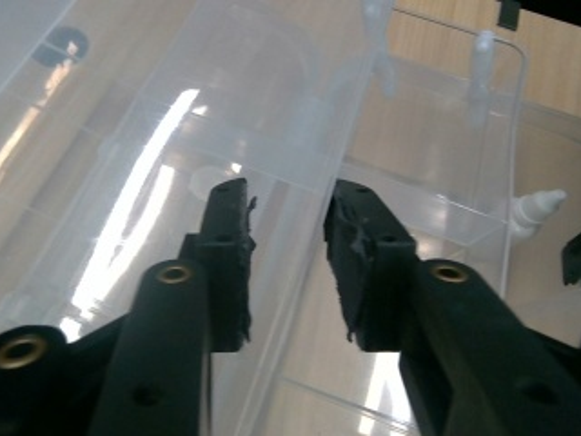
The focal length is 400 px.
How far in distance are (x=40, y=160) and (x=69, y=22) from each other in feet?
0.499

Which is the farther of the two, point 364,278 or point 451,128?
point 451,128

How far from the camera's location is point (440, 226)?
0.325 meters

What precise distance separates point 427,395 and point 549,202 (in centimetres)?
22.4

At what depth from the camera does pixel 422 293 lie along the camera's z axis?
2.89 inches

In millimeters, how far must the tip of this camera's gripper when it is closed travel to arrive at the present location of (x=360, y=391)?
194

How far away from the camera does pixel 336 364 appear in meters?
0.272

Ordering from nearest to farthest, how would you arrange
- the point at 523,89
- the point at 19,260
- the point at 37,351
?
the point at 37,351
the point at 19,260
the point at 523,89

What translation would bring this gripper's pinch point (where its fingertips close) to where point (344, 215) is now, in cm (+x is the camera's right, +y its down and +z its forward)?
(1.2, -0.8, -1.5)

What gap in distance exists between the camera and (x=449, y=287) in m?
0.073

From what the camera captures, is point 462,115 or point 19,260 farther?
point 462,115

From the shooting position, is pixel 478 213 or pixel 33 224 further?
pixel 478 213

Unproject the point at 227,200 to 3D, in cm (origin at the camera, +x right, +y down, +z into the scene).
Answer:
(-1.6, -0.4, 10.0)

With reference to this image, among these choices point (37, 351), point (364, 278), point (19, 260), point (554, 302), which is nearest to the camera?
point (37, 351)

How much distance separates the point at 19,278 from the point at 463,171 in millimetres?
361

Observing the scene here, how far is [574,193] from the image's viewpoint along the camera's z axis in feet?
1.165

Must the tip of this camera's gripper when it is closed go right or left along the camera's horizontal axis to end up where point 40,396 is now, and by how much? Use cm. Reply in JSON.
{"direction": "left", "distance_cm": 3.5}

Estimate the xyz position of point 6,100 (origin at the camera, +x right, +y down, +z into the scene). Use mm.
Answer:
(-242, -100, 316)

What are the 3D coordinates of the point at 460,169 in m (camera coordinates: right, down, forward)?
(0.146, -0.042, 0.351)

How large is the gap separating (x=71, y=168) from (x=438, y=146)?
0.311 m

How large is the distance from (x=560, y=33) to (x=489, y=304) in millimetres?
492

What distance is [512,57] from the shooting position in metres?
0.406

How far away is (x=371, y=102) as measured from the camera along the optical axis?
0.368 meters

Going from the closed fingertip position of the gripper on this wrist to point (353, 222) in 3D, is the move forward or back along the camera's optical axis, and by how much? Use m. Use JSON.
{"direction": "back", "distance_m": 0.020}

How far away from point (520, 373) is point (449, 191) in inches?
12.05

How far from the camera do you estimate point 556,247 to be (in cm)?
33.4

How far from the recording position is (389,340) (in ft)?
0.286
